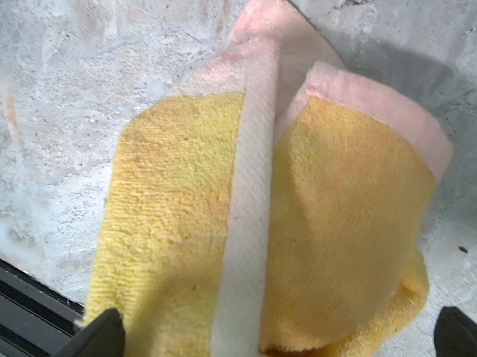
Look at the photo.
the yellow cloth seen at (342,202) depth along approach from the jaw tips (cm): 2.9
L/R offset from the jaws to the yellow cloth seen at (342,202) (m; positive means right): 0.019
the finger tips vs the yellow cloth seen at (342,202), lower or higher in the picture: lower
